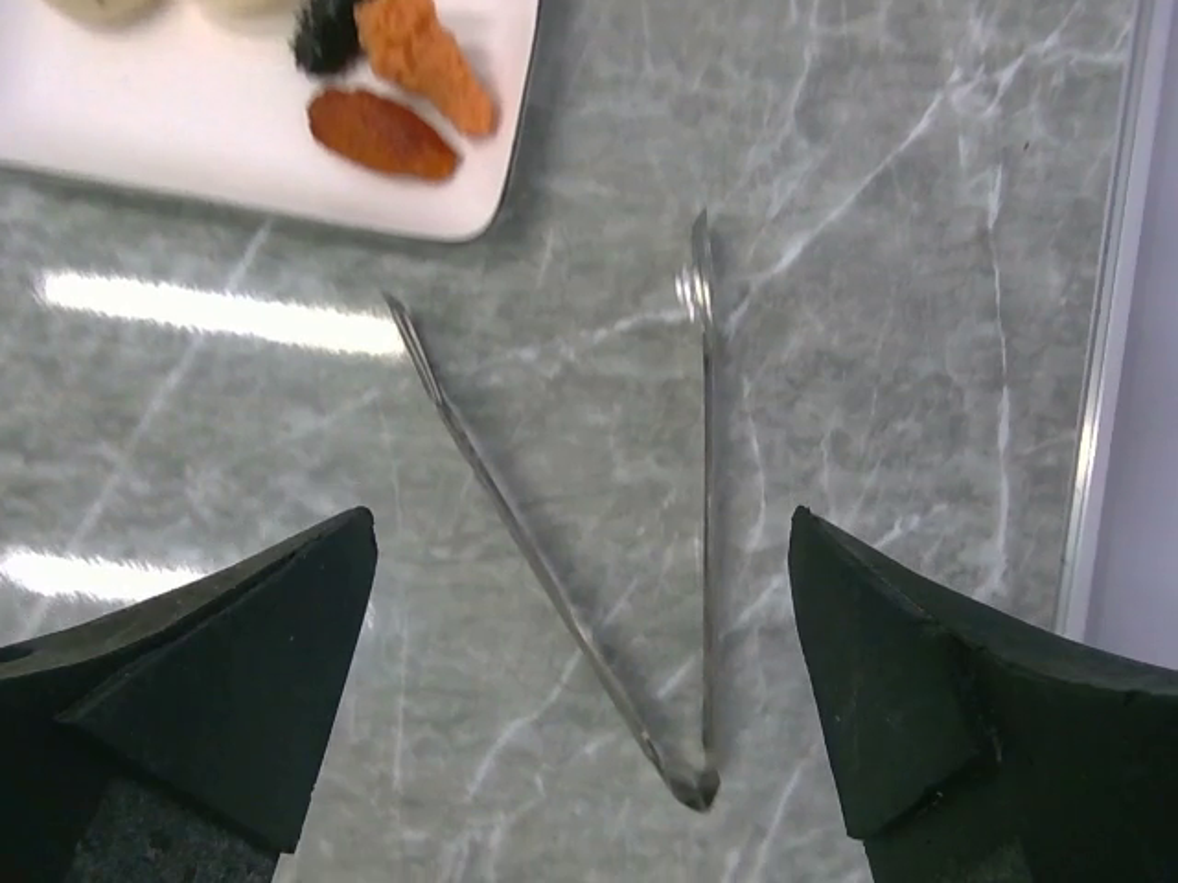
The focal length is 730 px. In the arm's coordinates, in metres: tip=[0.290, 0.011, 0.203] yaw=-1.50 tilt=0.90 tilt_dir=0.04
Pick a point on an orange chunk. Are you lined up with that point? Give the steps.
Orange chunk: pixel (429, 67)
Going straight down, the gripper lands at: (579, 485)
Gap right in the picture ≈ -0.064 m
Gap up in the picture ≈ 0.177 m
Picture right, in the arm's axes = (cos(yaw), sin(yaw)) = (cos(-1.50), sin(-1.50)) = (0.071, -0.997)
Picture up, in the arm's axes = (-sin(yaw), cos(yaw)) = (0.997, 0.071)
Move = gap right × picture right + gap up × picture up = -0.064 × (0.071, -0.997) + 0.177 × (0.997, 0.071) = (0.172, 0.076) m
Target = tip + move = (0.290, 0.011) + (0.172, 0.076) = (0.462, 0.087) m
Length of the move = √(0.172² + 0.076²) = 0.188 m
Lined up (within 0.02 m)? 0.188 ≥ 0.02, so no
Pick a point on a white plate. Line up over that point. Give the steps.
White plate: pixel (184, 127)
Going straight down, the gripper lands at: (579, 485)
Gap right in the picture ≈ -0.179 m
Gap up in the picture ≈ 0.162 m
Picture right, in the arm's axes = (cos(yaw), sin(yaw)) = (cos(-1.50), sin(-1.50)) = (0.071, -0.997)
Picture up, in the arm's axes = (-sin(yaw), cos(yaw)) = (0.997, 0.071)
Move = gap right × picture right + gap up × picture up = -0.179 × (0.071, -0.997) + 0.162 × (0.997, 0.071) = (0.149, 0.190) m
Target = tip + move = (0.290, 0.011) + (0.149, 0.190) = (0.439, 0.201) m
Length of the move = √(0.149² + 0.190²) = 0.241 m
Lined up before moving (within 0.02 m)? 0.241 ≥ 0.02, so no
